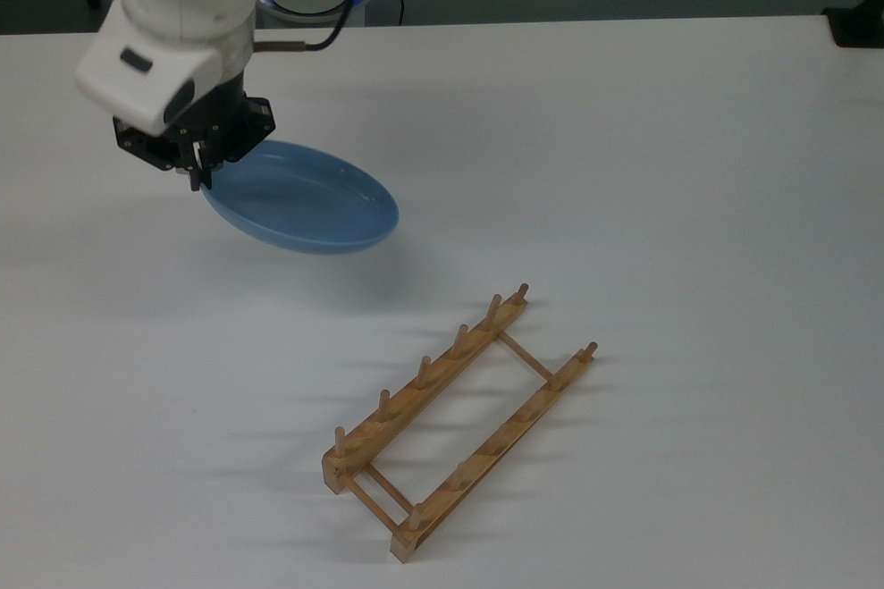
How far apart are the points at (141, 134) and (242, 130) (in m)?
0.083
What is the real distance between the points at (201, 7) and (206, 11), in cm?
0.5
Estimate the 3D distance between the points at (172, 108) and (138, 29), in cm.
5.2
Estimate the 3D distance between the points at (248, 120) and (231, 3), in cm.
16.3
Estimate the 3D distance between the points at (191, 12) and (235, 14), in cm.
2.9
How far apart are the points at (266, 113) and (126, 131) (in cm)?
11.2
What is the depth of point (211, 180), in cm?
71.5
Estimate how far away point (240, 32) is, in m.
0.519
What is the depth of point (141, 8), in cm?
49.0
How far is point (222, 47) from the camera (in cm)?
51.6
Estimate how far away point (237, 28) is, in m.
0.511
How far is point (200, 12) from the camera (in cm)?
48.6
